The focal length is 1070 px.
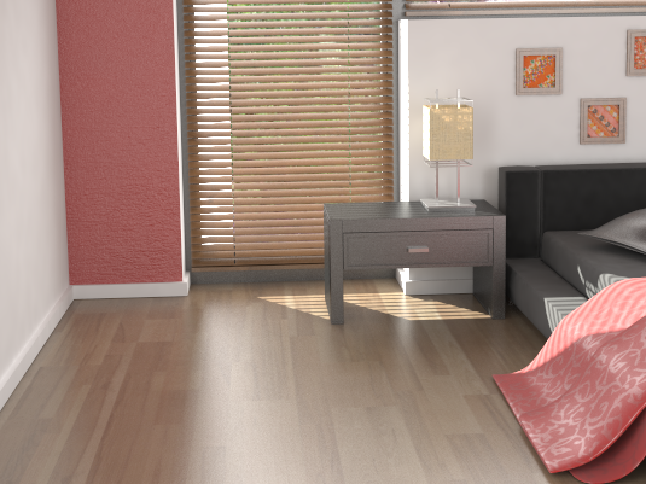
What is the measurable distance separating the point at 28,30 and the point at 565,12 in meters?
2.38

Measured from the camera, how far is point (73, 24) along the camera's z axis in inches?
178

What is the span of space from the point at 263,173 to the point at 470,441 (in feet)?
6.87

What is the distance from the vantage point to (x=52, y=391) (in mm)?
3570

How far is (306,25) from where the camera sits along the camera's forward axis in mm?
4756

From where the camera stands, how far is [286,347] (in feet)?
13.2

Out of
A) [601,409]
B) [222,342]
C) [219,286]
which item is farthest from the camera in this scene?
[219,286]

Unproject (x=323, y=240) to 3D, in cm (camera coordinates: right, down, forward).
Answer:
(0, -1, 503)

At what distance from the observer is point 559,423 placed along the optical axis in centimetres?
308

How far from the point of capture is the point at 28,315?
3909 mm

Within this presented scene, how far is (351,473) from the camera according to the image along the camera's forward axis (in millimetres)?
2903

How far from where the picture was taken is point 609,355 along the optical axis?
312cm

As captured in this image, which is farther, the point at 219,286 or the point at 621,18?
the point at 219,286

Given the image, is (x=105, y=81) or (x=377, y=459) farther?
(x=105, y=81)

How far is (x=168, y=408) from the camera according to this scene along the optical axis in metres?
3.40

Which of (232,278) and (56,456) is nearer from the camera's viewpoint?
(56,456)

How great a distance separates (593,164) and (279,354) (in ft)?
5.35

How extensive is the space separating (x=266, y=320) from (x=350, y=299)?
1.53 feet

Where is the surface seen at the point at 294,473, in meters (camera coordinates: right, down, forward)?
(-0.08, 0.62, 2.91)

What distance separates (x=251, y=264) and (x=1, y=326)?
165 centimetres

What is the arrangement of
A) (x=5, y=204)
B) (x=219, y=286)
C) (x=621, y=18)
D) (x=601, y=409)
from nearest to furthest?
(x=601, y=409)
(x=5, y=204)
(x=621, y=18)
(x=219, y=286)

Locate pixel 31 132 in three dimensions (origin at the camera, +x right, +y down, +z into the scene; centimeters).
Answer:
(-110, -41, 400)

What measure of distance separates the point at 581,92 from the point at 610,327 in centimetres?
160
